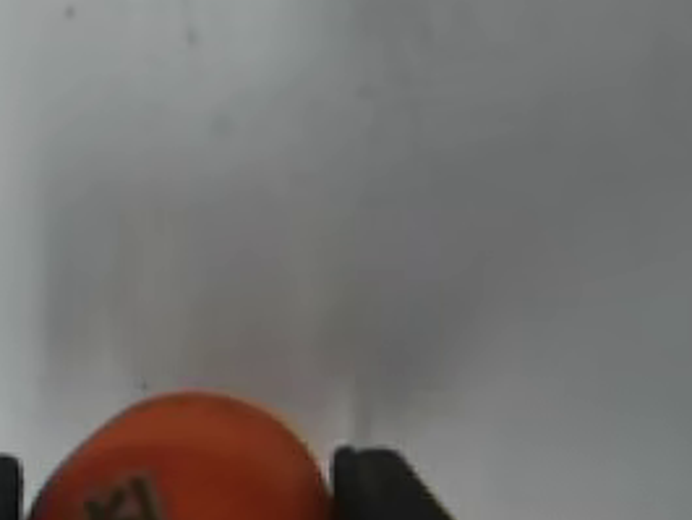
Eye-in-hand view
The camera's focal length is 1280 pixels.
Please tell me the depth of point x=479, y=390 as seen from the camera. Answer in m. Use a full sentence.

The estimated depth of point x=479, y=390 from the camera is 0.134 meters.

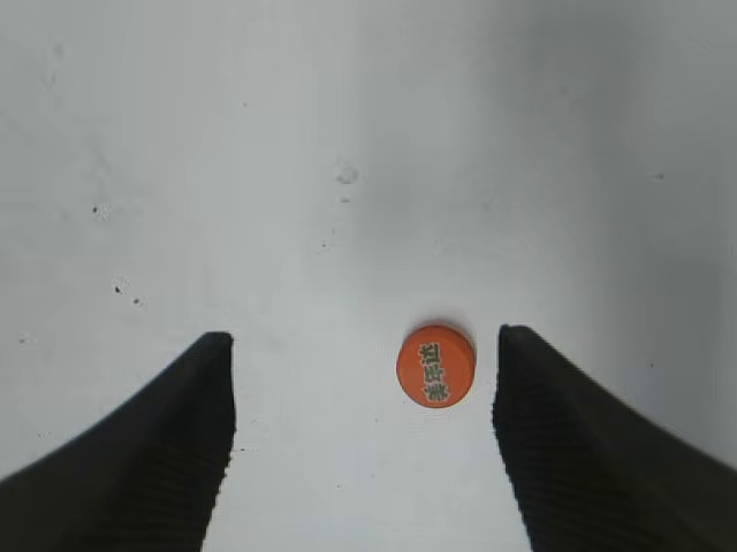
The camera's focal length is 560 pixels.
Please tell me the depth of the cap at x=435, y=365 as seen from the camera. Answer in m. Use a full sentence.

The estimated depth of the cap at x=435, y=365 from the camera is 0.204 meters.

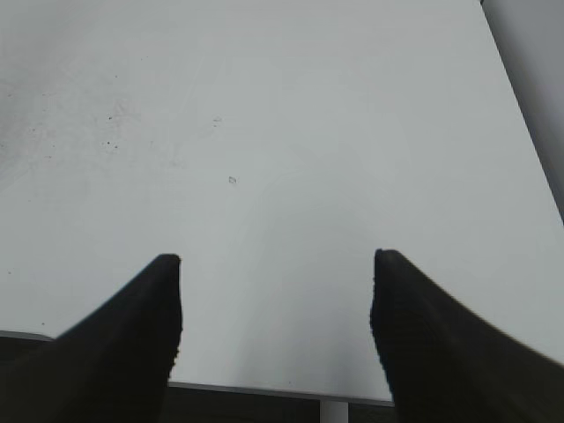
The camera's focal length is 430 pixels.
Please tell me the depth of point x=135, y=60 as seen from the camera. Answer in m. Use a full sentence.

The estimated depth of point x=135, y=60 from the camera is 0.508 meters.

